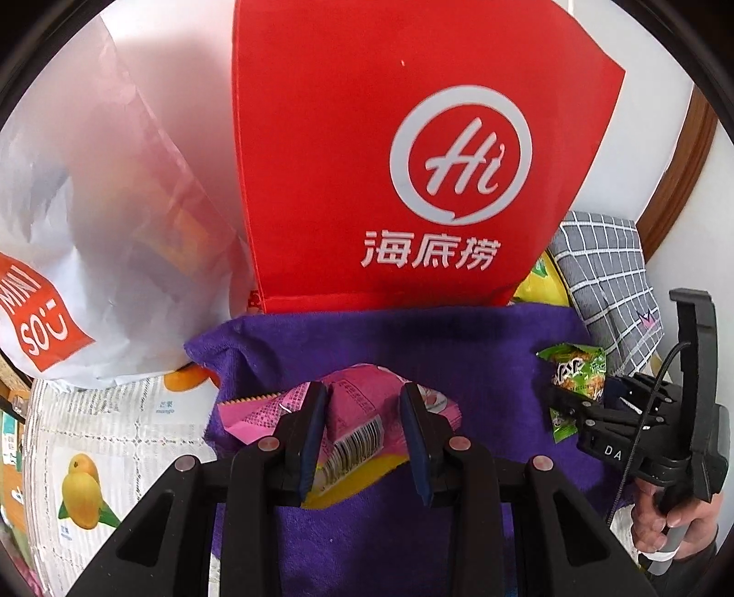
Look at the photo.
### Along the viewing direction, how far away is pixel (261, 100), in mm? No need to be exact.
The depth of pixel (261, 100) is 83 mm.

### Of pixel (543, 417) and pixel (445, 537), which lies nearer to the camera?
For pixel (543, 417) versus pixel (445, 537), closer to the camera is pixel (445, 537).

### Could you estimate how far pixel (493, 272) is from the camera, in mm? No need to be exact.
The camera sees pixel (493, 272) at a depth of 197 mm.

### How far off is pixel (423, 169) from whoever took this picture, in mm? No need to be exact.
Pixel (423, 169) appears at a camera distance of 124 mm.

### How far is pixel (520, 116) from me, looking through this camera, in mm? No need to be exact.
The camera is separated from pixel (520, 116) by 99 mm.

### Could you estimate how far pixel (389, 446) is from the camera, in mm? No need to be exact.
The z-distance from the camera to pixel (389, 446) is 112 mm.

